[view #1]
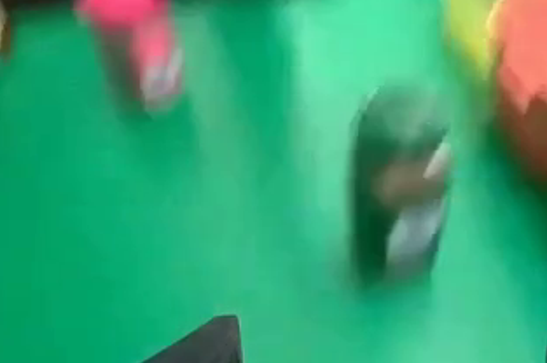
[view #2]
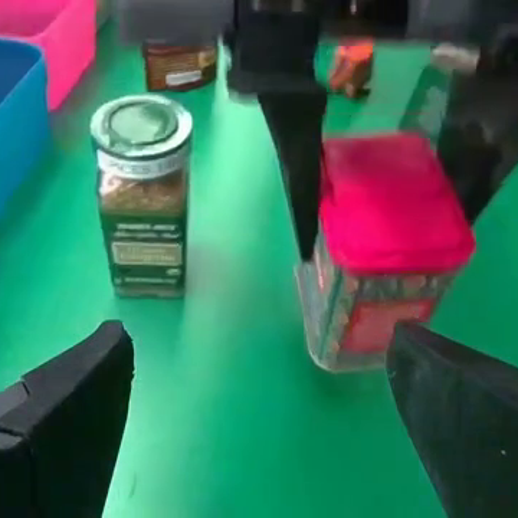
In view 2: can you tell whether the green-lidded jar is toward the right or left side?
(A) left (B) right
A
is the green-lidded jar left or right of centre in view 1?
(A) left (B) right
B
